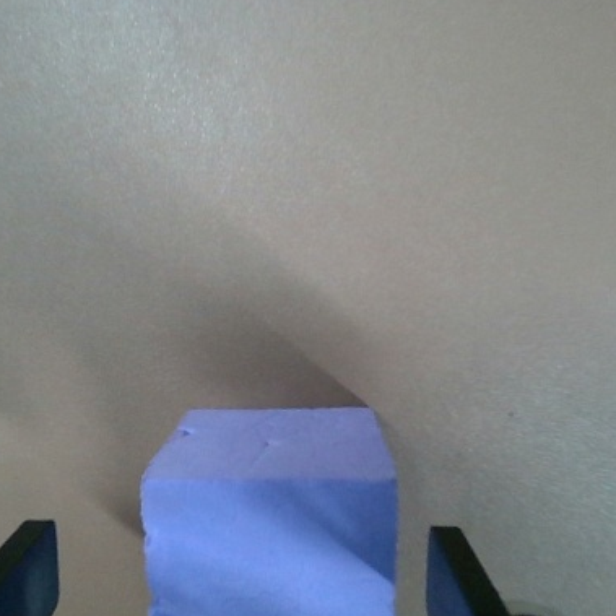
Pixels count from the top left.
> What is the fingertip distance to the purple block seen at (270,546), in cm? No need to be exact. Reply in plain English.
From the end effector fingertips to the purple block seen at (270,546) it is 2 centimetres.
